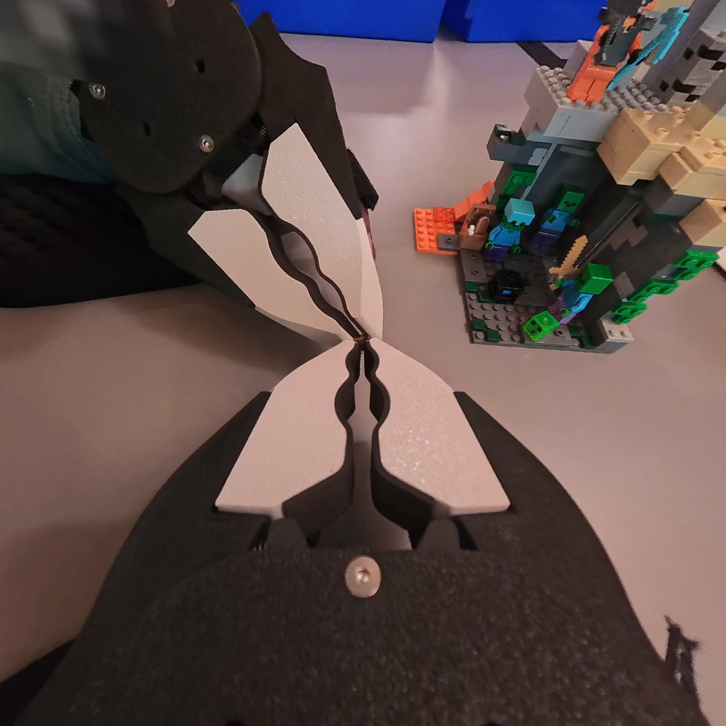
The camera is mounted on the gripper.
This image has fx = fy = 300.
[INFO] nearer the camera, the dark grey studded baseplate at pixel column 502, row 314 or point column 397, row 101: the dark grey studded baseplate at pixel column 502, row 314
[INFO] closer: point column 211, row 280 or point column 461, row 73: point column 211, row 280
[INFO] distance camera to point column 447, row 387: 9.7 centimeters
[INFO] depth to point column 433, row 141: 31.5 centimeters
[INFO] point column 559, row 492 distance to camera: 6.6 centimeters
